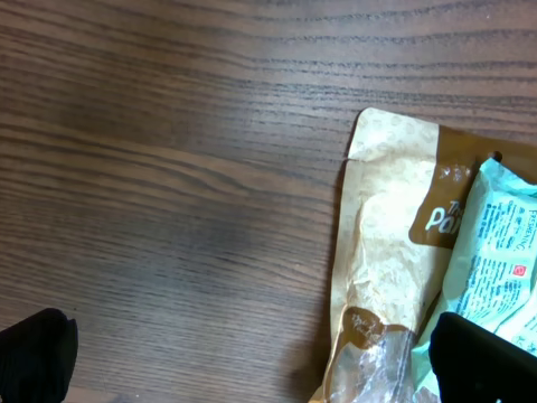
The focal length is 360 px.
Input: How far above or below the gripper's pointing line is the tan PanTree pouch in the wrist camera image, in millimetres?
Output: Measured in the wrist cam image, the tan PanTree pouch's vertical distance from the end effector's aim line is 9mm up.
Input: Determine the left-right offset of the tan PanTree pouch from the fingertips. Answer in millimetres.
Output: The arm's lateral step to align the jaws with the tan PanTree pouch is 90mm right.
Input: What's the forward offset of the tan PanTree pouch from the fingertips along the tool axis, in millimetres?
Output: Along the tool axis, the tan PanTree pouch sits beyond the tool tip by 107mm.
